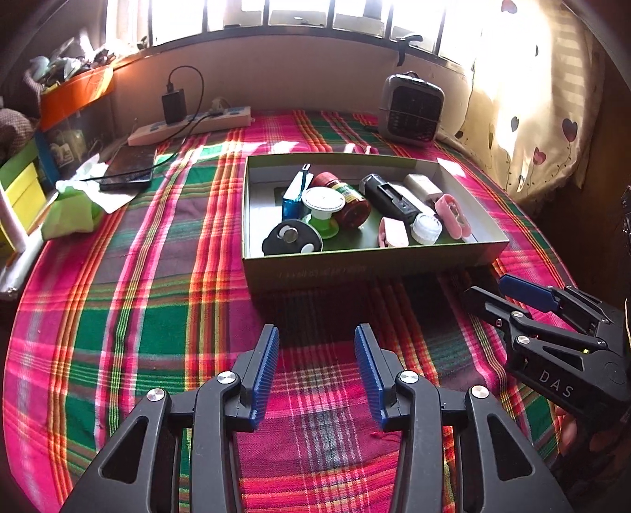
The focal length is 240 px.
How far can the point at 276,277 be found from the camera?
0.153m

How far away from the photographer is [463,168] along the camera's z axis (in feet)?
1.223

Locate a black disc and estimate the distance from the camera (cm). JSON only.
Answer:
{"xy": [292, 238], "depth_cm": 17.2}

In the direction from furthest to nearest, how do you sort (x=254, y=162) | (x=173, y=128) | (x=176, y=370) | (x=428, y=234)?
(x=173, y=128) → (x=254, y=162) → (x=428, y=234) → (x=176, y=370)

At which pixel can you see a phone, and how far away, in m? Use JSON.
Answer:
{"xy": [130, 165], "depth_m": 0.248}

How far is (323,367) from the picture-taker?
0.452 feet

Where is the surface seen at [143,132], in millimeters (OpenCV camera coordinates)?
(-338, -268, 334)

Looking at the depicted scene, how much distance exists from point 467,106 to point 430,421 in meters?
0.704

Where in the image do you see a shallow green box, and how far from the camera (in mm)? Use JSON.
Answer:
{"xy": [371, 268], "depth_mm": 166}

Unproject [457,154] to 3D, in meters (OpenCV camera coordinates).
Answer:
(0.314, -0.249, 0.424)

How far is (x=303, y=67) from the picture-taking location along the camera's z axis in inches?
15.90

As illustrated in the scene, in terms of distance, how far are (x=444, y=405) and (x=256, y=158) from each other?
253mm

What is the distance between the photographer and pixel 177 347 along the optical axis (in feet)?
0.441

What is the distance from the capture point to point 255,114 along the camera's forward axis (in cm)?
44.3

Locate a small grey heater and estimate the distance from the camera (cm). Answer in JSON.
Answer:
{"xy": [412, 108], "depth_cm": 33.7}

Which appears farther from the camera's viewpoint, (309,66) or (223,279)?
(309,66)

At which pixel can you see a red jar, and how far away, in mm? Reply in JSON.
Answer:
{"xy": [347, 197], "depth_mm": 195}

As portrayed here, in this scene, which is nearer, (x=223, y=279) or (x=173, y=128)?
(x=223, y=279)

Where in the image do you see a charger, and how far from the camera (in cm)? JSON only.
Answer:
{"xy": [174, 106], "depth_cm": 33.0}

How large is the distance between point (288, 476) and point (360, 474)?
39 mm

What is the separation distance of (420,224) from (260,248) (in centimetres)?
14.3

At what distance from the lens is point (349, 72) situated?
422 millimetres

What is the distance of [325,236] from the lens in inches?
7.87
